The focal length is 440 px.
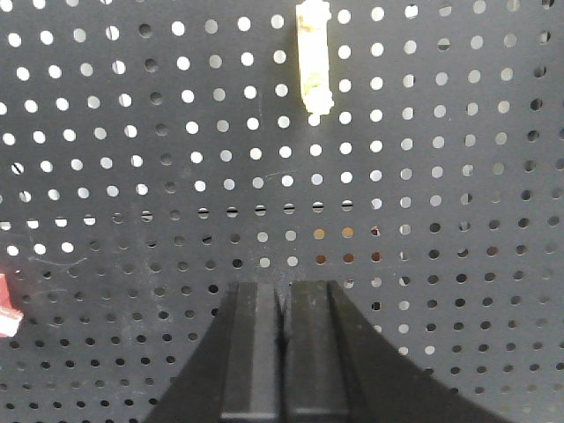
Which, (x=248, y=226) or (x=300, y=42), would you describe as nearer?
(x=300, y=42)

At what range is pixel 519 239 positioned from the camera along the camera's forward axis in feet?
0.809

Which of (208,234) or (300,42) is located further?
(208,234)

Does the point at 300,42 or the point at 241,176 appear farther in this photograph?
the point at 241,176

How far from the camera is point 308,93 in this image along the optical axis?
0.680 feet

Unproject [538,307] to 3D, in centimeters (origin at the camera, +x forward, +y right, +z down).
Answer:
(26.0, 15.2, 6.4)

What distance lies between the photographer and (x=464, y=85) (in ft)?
0.726

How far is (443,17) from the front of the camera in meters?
0.212

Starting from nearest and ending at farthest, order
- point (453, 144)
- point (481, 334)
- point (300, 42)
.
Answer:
point (300, 42) < point (453, 144) < point (481, 334)

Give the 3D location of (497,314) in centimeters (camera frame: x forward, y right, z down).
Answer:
(26.1, 12.9, 6.9)

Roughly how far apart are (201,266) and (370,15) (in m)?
0.162

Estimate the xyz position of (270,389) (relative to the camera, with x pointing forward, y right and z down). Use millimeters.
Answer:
(74, -2, 32)

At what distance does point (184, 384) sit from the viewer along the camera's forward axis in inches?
2.91

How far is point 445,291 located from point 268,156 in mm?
131

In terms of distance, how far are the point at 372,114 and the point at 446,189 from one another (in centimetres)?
5.9

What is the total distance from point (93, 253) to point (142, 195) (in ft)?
0.155

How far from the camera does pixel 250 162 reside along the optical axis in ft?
0.771

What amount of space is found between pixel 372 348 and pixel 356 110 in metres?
0.164

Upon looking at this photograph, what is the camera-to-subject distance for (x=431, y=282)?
0.837 feet

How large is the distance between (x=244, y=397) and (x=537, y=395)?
28.6 centimetres

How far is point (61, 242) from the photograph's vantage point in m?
0.251

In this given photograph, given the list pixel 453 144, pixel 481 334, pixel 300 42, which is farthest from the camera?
pixel 481 334

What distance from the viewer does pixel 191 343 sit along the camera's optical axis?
0.271 m
